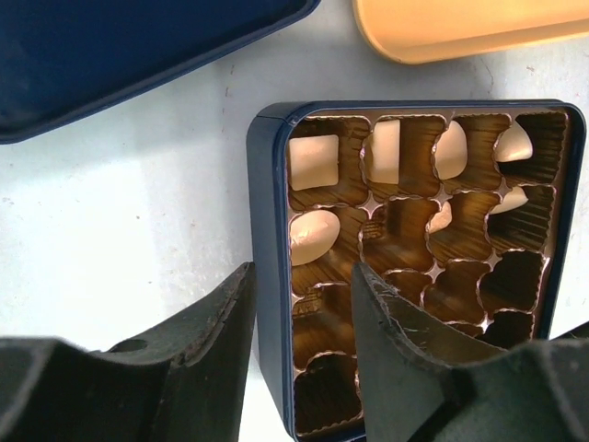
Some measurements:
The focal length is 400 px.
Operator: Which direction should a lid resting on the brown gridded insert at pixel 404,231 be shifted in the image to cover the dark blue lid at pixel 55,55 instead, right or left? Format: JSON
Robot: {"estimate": "left"}
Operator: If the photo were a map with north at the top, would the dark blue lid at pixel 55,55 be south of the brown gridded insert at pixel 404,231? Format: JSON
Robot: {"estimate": "no"}
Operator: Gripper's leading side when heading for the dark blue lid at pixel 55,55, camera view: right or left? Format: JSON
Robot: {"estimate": "left"}
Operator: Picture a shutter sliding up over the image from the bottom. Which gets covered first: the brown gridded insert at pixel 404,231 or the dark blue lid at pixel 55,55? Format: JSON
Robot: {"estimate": "the brown gridded insert"}
